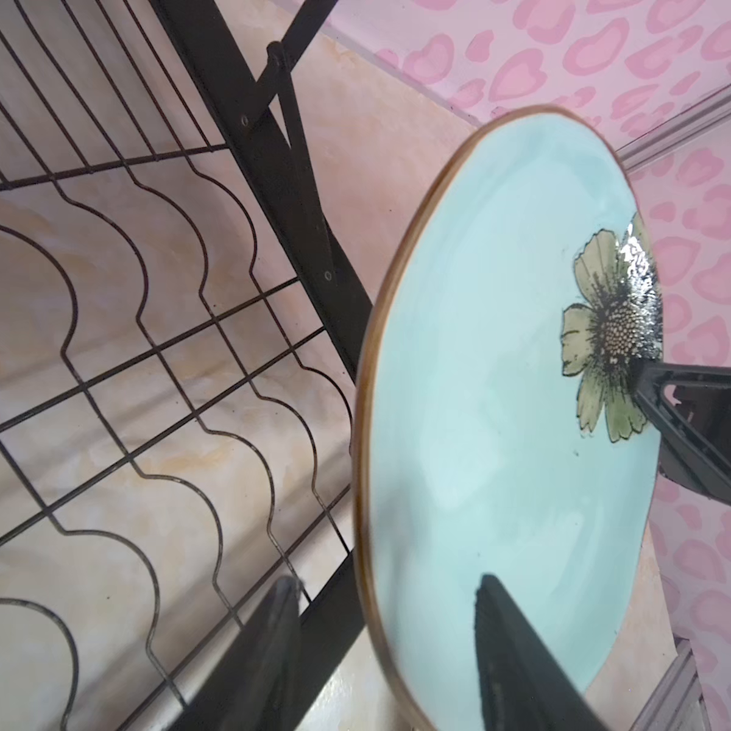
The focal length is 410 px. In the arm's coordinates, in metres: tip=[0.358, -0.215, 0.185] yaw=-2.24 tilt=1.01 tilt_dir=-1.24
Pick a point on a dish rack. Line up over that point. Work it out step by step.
Dish rack: at (84, 394)
Going straight down, the gripper lands at: (387, 595)
Error right in the picture ≈ -0.055 m
Error up in the picture ≈ 0.069 m
Picture right, in the arm's axes = (cos(yaw), sin(yaw)) = (cos(-2.24), sin(-2.24)) = (-0.620, -0.784)
Picture up, in the arm's axes = (-sin(yaw), cos(yaw)) = (0.784, -0.620)
Move = error right × picture right + error up × picture up = -0.055 × (-0.620, -0.784) + 0.069 × (0.784, -0.620) = (0.088, 0.000) m
Goal = tip + move = (0.358, -0.215) + (0.088, 0.000) = (0.446, -0.215) m
Distance to move = √(0.088² + 0.000²) = 0.088 m
Already lined up (within 0.02 m)? 0.088 ≥ 0.02, so no
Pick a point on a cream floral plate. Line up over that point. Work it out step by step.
Cream floral plate: at (507, 443)
Going straight down, the gripper lands at: (387, 595)
Error right in the picture ≈ 0.054 m
Error up in the picture ≈ 0.038 m
Picture right, in the arm's axes = (cos(yaw), sin(yaw)) = (cos(-2.24), sin(-2.24)) = (-0.620, -0.784)
Picture up, in the arm's axes = (-sin(yaw), cos(yaw)) = (0.784, -0.620)
Move = error right × picture right + error up × picture up = 0.054 × (-0.620, -0.784) + 0.038 × (0.784, -0.620) = (-0.004, -0.066) m
Goal = tip + move = (0.358, -0.215) + (-0.004, -0.066) = (0.354, -0.281) m
Distance to move = √((-0.004)² + (-0.066)²) = 0.066 m
Already lined up (within 0.02 m)? 0.066 ≥ 0.02, so no
